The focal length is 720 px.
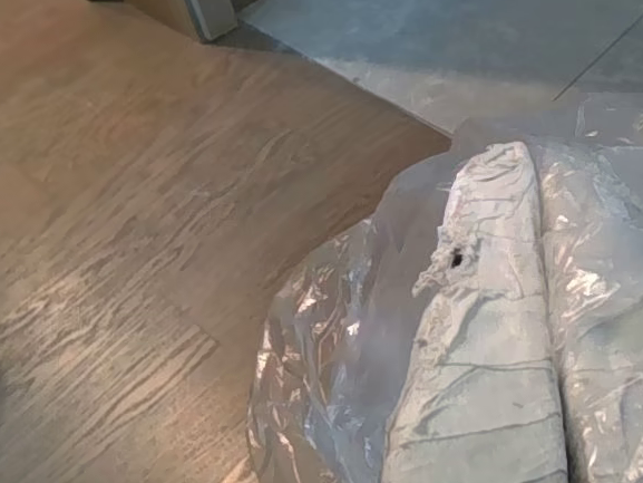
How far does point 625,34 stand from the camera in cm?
112.1

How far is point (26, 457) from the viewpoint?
873 mm

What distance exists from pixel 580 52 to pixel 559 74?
0.211ft

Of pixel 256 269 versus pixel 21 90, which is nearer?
pixel 256 269

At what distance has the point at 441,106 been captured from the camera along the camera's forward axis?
108.8cm

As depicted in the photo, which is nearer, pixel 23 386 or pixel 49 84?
pixel 23 386

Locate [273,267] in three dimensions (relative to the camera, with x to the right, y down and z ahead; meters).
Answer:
(-0.057, 0.032, 0.961)

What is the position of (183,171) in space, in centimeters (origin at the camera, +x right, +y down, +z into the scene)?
(-19.4, -10.4, 110.2)

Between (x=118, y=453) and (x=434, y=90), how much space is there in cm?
66.4

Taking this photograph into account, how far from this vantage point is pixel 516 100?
1064 mm

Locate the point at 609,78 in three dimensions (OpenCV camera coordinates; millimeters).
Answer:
(449, -257, 1056)

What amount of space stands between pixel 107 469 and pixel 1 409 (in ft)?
0.53

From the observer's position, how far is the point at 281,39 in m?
1.26

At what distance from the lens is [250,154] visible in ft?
3.61

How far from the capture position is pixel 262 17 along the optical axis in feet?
4.29

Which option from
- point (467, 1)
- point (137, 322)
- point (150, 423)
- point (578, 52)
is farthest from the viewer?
point (467, 1)

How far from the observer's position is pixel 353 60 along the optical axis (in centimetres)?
119.3

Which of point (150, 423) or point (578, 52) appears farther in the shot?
point (578, 52)

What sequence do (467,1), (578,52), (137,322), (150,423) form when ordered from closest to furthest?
(150,423)
(137,322)
(578,52)
(467,1)

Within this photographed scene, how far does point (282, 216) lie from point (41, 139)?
0.43 metres

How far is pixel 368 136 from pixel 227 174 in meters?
0.21

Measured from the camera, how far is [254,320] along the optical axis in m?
0.92

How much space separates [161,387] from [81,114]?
1.757ft
